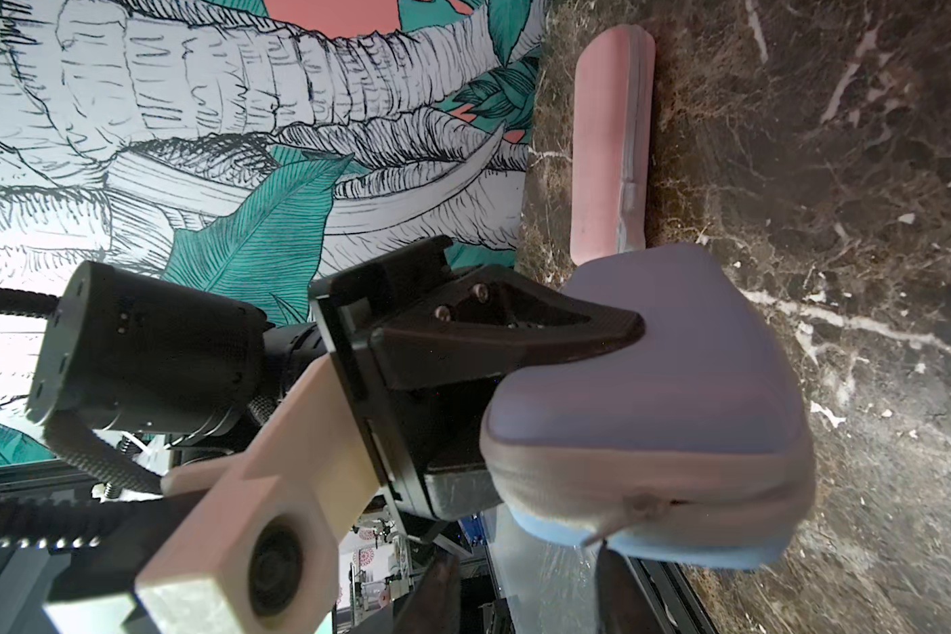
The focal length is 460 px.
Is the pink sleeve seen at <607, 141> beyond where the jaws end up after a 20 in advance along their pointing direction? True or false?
false
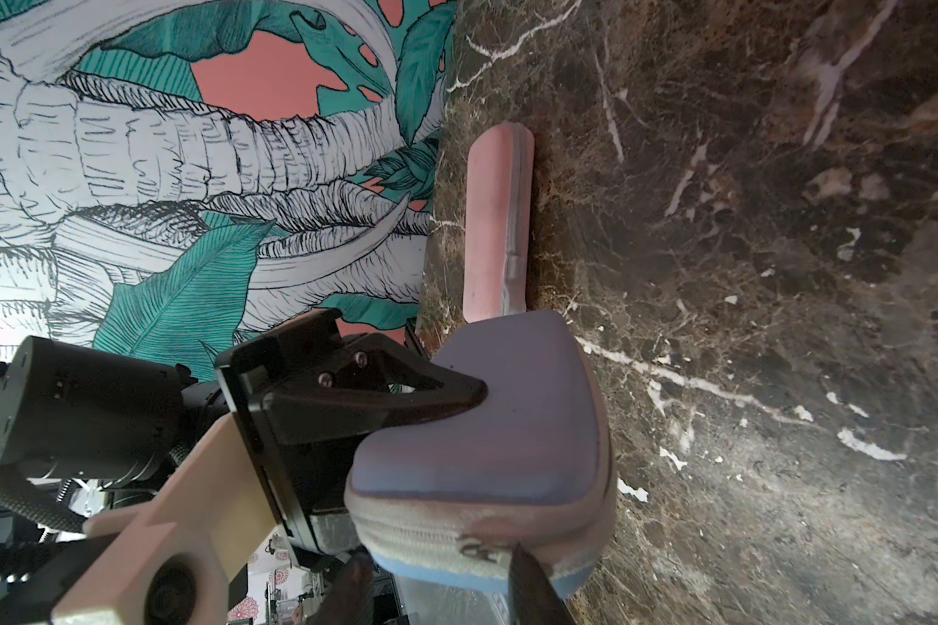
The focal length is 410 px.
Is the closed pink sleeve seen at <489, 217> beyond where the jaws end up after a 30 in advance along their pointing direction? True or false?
false
